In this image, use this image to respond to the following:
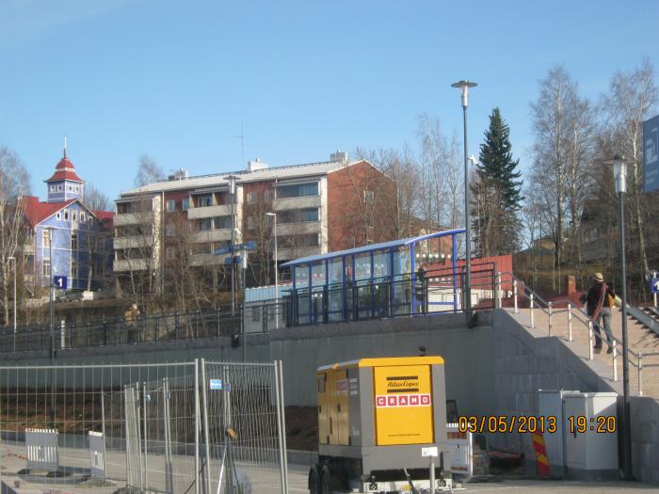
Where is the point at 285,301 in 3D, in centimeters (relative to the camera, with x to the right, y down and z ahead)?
(-153, 191, 3556)

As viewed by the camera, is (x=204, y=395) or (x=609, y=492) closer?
(x=204, y=395)

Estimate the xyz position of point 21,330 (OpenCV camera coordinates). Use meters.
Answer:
(-17.32, 4.71, 57.00)

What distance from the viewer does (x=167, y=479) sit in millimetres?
15141

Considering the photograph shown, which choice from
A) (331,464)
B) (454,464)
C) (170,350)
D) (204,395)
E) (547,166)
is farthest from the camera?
(547,166)

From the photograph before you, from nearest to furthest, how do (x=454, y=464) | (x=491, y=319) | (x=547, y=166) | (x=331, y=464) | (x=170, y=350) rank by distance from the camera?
(x=331, y=464), (x=454, y=464), (x=491, y=319), (x=170, y=350), (x=547, y=166)

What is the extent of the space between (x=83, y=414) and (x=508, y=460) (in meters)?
10.6

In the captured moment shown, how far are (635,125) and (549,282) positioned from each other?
1279cm

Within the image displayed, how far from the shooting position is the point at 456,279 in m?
29.0

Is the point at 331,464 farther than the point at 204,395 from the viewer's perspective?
Yes

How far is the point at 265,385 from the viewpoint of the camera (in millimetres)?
14422

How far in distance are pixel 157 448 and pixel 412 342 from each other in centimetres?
1242

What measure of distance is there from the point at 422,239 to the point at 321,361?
4.92 m

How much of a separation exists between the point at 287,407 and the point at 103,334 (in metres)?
19.2

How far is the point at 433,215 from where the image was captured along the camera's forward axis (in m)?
71.8

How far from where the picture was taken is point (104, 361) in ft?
159

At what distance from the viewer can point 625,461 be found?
18.5m

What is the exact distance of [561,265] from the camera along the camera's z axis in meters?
71.7

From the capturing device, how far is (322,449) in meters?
17.2

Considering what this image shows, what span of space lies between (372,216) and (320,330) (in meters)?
39.6

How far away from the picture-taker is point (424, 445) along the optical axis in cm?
1557

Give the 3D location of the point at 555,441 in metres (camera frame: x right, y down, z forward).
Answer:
(4.37, 3.76, 19.58)

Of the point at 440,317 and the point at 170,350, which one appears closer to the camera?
the point at 440,317
